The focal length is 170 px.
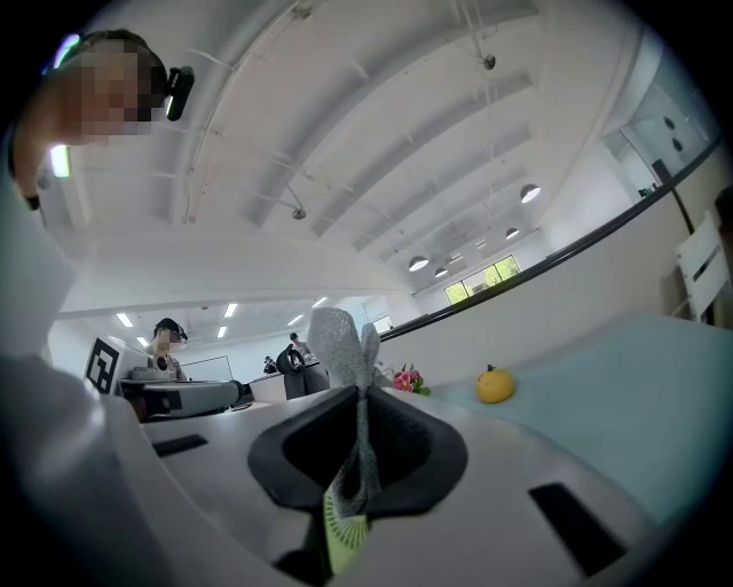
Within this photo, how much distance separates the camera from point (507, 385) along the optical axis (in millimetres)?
321

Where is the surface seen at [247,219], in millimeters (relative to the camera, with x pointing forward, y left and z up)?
(2471, 2037, 1366)

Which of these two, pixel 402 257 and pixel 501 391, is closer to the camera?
pixel 501 391

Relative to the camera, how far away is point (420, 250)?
5.894 m

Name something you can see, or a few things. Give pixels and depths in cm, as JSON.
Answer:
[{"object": "cloth", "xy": [339, 345], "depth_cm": 11.5}]

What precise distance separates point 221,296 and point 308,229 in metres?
2.208

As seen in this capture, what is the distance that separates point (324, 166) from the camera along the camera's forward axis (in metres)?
2.315

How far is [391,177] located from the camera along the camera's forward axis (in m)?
2.976

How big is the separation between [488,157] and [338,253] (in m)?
4.330

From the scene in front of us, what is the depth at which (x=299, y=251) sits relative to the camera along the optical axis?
3438 millimetres

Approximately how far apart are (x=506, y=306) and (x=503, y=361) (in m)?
0.177

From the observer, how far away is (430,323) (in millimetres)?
596

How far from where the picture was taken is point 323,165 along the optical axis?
7.495ft

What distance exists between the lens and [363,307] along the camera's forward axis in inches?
231.86

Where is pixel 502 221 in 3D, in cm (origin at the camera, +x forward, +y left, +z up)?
(450.6, -440.7, 251.8)

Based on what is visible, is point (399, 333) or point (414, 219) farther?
point (414, 219)

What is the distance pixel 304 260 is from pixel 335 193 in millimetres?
1483

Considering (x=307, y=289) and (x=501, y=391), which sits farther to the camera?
(x=307, y=289)
